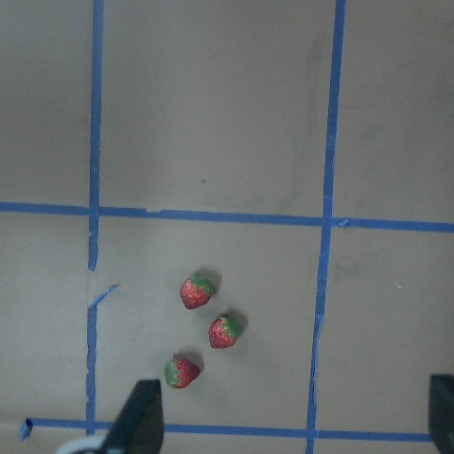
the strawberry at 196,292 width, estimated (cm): 3.4
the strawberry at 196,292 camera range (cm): 43.8
